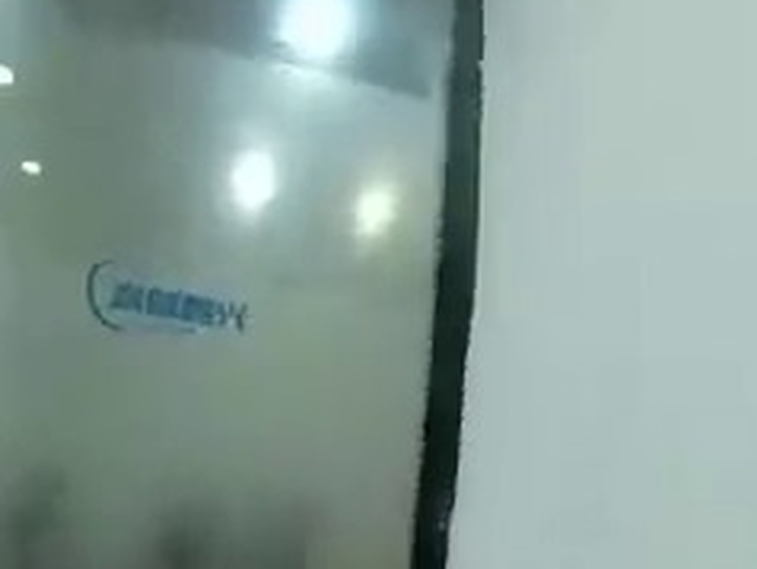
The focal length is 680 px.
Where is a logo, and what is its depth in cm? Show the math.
Position in the image: (125, 303)
Endpoints: (88, 288), (228, 331)
Apparent size = √((228 − 88)² + (331 − 288)²) = 146 px
Actual size ≈ 22.2 cm
Distance from the camera = focal length × actual size / apparent size = 680 × 22.2 / 146 = 103.4 cm
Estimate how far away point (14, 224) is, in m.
0.920
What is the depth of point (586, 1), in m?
0.810
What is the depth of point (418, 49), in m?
1.164
